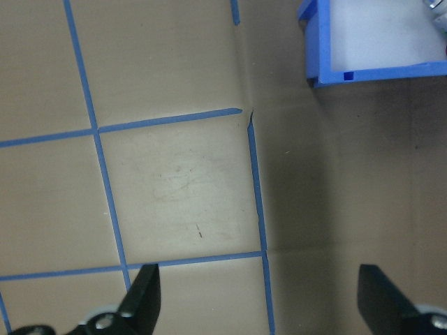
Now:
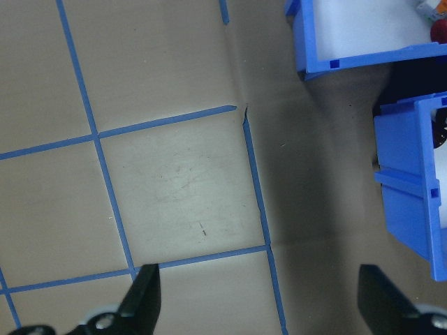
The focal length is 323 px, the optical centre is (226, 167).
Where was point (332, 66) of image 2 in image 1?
[345, 78]
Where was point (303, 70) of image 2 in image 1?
[314, 78]
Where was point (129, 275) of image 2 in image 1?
[121, 271]
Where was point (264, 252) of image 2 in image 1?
[259, 258]
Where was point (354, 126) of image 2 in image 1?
[360, 138]
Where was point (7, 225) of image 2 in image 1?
out of view
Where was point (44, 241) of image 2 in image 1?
[36, 232]
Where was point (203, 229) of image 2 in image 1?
[199, 231]
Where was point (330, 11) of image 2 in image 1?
[346, 18]
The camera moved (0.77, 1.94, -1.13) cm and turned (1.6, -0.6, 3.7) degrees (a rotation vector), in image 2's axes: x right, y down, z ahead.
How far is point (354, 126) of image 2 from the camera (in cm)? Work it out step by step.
Match in image 1: (360, 138)
Lens distortion: small
With the camera's turn undone = (360, 138) rotated by (-1.6, 0.6, -3.7) degrees = (362, 138)
Shift in y = 138 - 126 = 12 px
Pixels from centre = 138 - 167 = -29 px
Depth = (focal length * move down - pixels from centre * move ahead) / shift = (323 * 1.94 - (-29) * (-1.13)) / 12 = (626.62 - 32.77) / 12 = 593.85 / 12 = 49.5 cm
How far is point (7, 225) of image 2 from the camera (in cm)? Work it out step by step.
Match in image 1: out of view, so can't triangulate
Depth by eye ≈ 56.0 cm
